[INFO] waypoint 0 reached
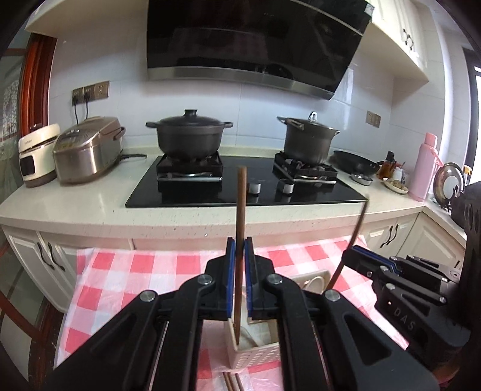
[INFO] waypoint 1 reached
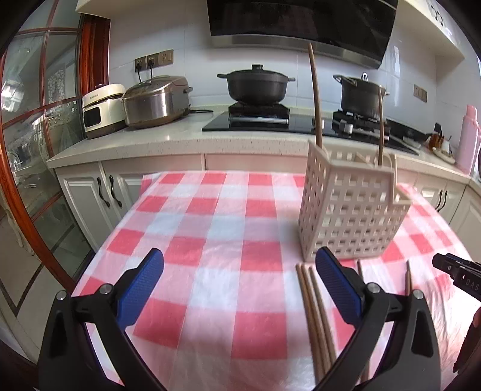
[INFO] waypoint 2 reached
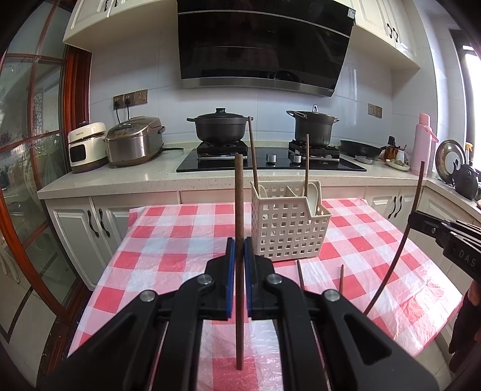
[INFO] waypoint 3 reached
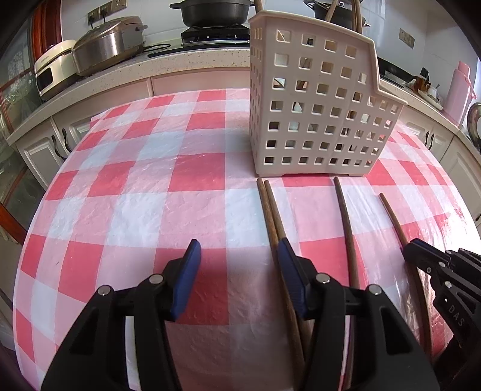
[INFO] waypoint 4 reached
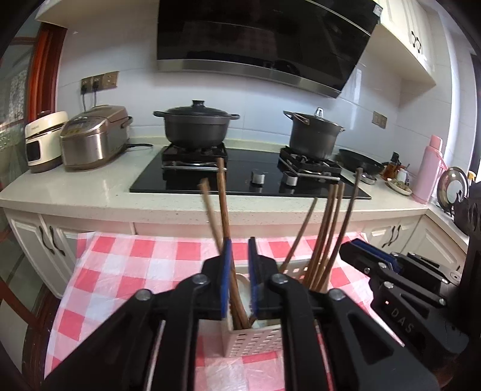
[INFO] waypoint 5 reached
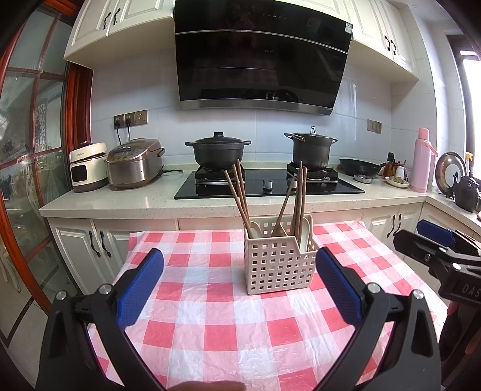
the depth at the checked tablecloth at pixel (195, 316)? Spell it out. thirty centimetres
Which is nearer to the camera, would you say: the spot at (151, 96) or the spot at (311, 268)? the spot at (311, 268)
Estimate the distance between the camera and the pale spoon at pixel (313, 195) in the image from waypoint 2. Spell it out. thirty-seven centimetres
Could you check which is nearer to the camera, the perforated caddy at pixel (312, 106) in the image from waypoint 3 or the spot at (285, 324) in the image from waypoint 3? the spot at (285, 324) in the image from waypoint 3
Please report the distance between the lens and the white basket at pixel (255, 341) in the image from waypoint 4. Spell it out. sixteen centimetres
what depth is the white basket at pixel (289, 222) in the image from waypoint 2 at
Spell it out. thirty-two centimetres
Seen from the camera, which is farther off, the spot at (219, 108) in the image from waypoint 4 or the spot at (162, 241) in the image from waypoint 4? the spot at (219, 108) in the image from waypoint 4
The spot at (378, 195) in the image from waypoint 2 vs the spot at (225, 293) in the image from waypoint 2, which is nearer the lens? the spot at (225, 293) in the image from waypoint 2
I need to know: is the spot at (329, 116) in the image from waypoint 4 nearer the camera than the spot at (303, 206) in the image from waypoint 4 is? no
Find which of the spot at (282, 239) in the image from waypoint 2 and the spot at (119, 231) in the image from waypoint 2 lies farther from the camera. the spot at (119, 231) in the image from waypoint 2
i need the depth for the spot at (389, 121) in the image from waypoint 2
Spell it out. one hundred eleven centimetres
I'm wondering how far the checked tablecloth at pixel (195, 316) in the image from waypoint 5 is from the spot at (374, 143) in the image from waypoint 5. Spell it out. one hundred sixty-two centimetres
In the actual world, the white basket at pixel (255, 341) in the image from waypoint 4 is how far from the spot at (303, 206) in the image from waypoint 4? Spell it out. thirty-six centimetres
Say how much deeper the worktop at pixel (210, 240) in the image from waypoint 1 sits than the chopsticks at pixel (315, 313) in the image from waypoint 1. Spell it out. eleven centimetres
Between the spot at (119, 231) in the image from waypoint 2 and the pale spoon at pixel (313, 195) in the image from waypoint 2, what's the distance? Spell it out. seventy-one centimetres
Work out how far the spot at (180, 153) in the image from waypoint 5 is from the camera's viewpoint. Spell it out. one hundred nine centimetres
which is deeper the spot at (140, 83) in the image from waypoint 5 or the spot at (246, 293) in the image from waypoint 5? the spot at (140, 83) in the image from waypoint 5
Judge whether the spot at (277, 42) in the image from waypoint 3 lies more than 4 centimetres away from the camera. yes
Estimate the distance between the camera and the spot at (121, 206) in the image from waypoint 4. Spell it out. thirty-six centimetres
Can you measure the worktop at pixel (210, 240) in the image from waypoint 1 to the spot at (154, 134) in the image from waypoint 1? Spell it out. forty-three centimetres
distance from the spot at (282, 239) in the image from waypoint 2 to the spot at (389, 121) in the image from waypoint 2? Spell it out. one hundred sixty-one centimetres
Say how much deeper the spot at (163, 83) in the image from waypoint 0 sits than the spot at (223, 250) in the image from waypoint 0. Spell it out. twenty-five centimetres
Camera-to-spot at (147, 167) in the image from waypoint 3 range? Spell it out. twenty centimetres
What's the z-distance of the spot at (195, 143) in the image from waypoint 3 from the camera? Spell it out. twenty-two centimetres
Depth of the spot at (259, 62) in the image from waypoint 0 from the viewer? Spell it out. sixty-three centimetres
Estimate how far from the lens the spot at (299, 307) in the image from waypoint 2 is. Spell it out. six centimetres
